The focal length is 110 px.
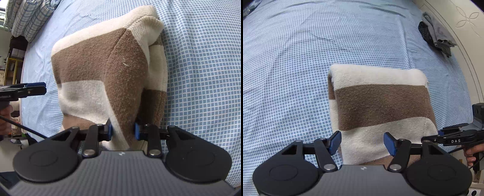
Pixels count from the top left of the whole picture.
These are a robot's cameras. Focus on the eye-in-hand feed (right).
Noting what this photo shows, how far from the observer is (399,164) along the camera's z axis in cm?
6.0

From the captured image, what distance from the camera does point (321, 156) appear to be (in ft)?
0.23

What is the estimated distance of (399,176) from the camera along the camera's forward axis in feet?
0.16

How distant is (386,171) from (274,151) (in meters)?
0.23

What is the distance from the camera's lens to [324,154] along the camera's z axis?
2.82 inches

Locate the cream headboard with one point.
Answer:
(461, 30)

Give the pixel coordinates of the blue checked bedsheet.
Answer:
(288, 75)

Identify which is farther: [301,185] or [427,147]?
[427,147]

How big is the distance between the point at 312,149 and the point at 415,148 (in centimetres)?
9.0

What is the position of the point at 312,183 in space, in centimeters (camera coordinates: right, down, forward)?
(-2.7, 4.0, 4.2)

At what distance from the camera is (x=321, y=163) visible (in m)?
0.06

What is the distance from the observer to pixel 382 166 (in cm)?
5.8

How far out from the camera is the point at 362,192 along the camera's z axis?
1.52 inches

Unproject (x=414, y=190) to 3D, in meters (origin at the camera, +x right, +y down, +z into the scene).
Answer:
(0.024, 0.042, 0.039)

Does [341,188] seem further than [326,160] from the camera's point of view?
No

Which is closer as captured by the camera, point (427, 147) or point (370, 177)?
point (370, 177)

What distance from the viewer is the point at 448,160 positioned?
5.3 cm

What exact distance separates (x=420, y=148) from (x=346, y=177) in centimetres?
6.8
